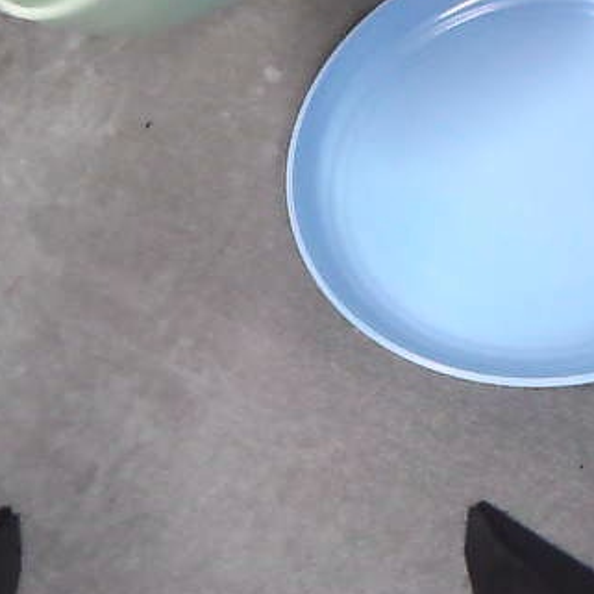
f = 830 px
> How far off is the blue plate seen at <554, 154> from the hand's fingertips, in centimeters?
~27.9 cm
